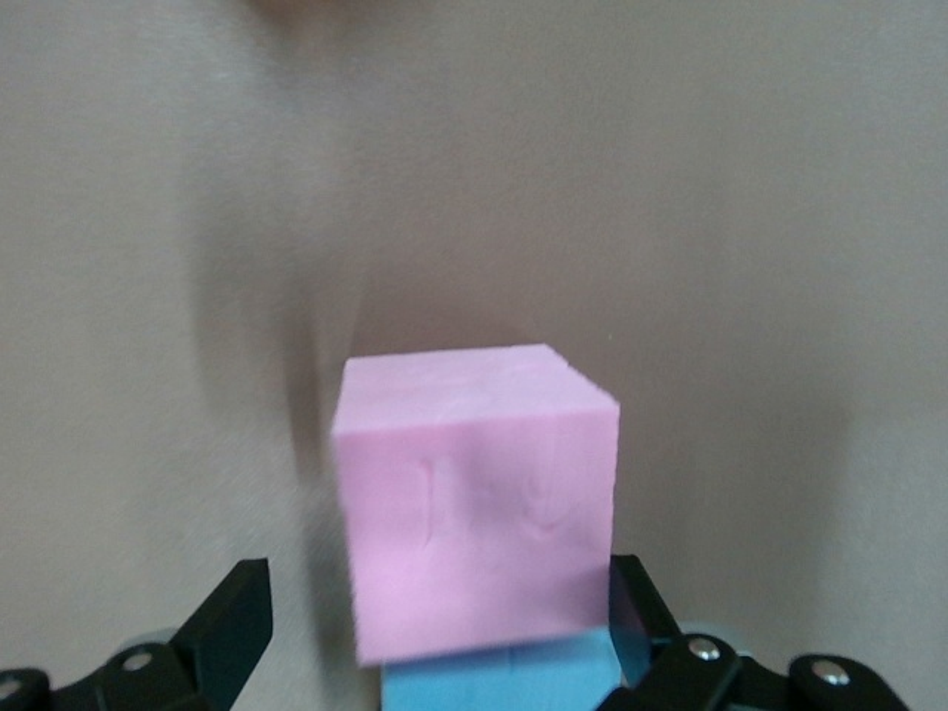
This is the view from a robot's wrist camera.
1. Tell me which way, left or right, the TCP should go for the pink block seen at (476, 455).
right
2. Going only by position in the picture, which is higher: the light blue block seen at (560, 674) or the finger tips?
the finger tips
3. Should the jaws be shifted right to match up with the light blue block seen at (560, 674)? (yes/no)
yes
